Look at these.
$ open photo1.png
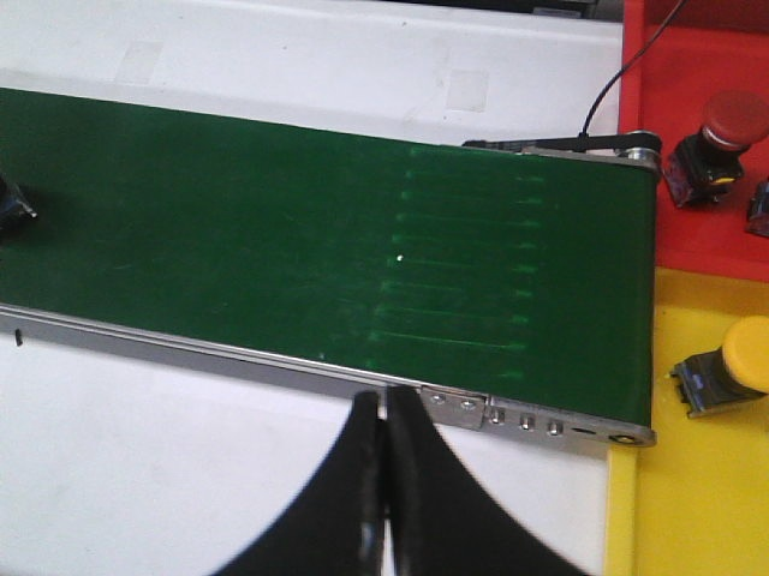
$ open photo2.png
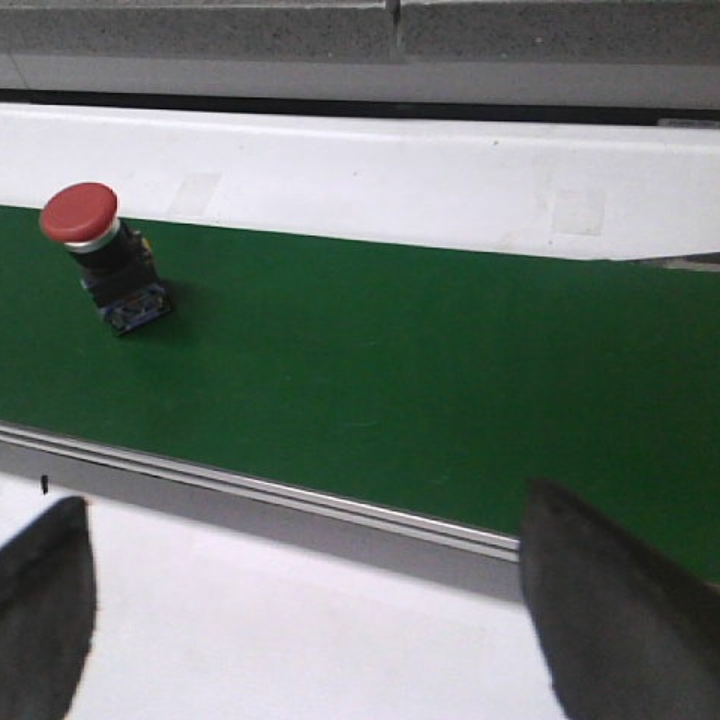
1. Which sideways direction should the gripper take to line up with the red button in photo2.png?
Left
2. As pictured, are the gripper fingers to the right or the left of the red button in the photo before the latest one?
Left
